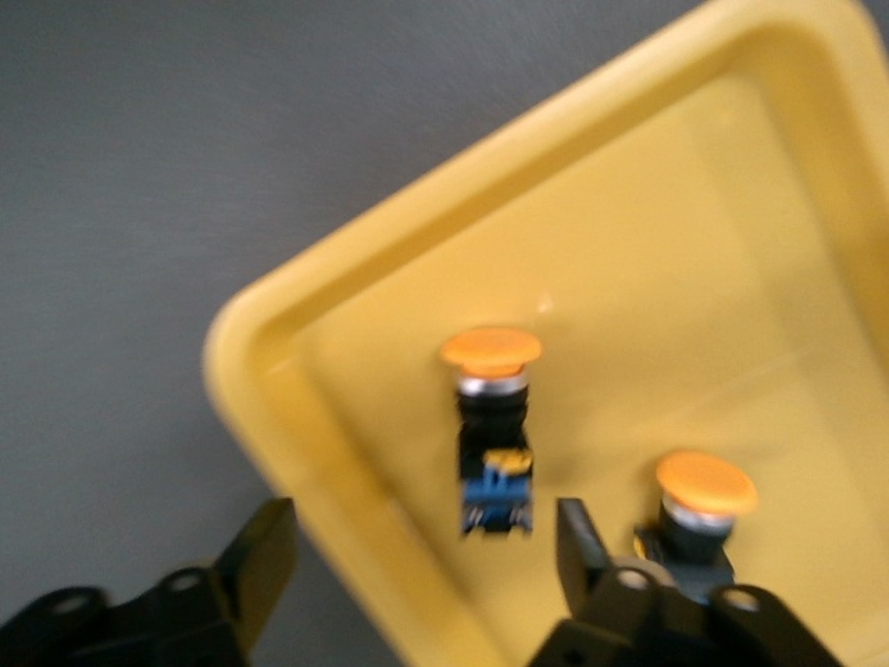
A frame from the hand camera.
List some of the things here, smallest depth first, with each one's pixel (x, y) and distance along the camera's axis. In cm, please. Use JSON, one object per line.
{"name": "yellow plastic tray", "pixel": [693, 232], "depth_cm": 22.0}
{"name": "orange push button switch", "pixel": [700, 482], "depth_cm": 22.3}

